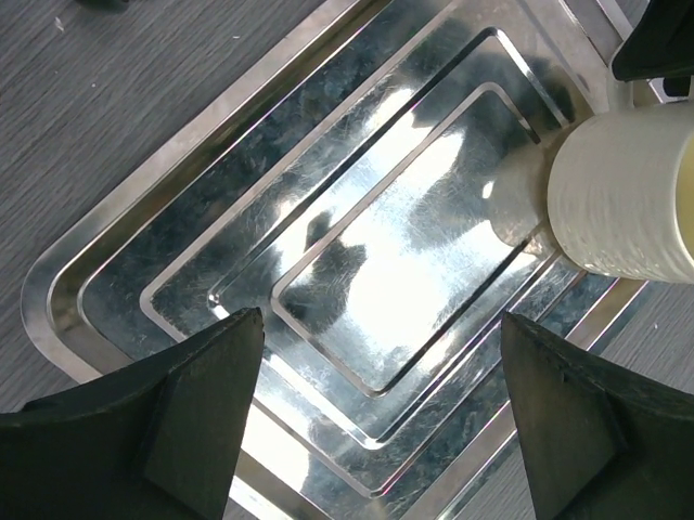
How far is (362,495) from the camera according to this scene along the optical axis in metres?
0.27

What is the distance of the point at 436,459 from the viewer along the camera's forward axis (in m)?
0.28

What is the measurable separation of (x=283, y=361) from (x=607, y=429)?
0.20 m

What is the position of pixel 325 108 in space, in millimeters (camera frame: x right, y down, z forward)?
(-10, -79, 246)

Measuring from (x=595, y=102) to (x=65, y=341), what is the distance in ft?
1.05

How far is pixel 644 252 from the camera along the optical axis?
21.0cm

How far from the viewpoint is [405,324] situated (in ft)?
0.88

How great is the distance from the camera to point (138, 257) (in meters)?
0.24

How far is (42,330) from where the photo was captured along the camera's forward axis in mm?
232

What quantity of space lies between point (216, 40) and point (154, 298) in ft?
0.43

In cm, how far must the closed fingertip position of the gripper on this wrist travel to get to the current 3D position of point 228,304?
12.2

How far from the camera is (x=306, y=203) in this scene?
0.817 feet

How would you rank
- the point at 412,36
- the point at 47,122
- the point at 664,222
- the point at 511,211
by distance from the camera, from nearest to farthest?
the point at 664,222, the point at 47,122, the point at 412,36, the point at 511,211

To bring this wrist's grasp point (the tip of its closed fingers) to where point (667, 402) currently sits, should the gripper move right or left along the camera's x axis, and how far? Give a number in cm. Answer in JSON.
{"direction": "right", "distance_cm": 4.1}

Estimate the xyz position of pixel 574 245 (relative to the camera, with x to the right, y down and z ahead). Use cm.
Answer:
(13.4, -0.9, 26.5)

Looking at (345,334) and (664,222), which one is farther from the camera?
(345,334)

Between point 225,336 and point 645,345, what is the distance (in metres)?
0.30

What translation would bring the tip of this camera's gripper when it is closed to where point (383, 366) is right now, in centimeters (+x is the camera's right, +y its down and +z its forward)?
(1.0, 4.2, 11.8)

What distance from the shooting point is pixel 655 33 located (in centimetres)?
20.8

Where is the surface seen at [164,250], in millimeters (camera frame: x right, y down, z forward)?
(-89, -4, 239)

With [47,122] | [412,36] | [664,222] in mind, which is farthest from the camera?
[412,36]

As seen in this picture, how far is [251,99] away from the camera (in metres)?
0.24

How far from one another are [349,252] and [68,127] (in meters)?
0.14

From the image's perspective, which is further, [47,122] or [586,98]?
[586,98]

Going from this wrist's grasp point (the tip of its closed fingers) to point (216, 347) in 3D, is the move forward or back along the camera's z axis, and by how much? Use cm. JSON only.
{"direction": "back", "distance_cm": 3.6}

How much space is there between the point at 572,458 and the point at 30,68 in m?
0.26

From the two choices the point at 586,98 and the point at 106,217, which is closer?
the point at 106,217
